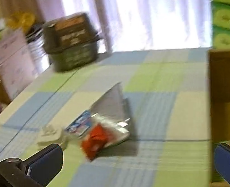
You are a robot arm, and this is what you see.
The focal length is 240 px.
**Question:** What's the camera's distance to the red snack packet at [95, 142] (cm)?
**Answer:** approximately 44.0 centimeters

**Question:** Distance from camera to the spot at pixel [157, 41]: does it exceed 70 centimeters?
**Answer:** yes

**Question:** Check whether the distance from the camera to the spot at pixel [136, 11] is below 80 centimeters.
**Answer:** no

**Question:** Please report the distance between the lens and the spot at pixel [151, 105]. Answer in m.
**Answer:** approximately 0.559 meters

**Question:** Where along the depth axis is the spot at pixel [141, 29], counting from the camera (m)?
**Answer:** approximately 1.709 meters

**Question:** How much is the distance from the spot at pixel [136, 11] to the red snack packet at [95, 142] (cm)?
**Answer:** approximately 139.0 centimeters

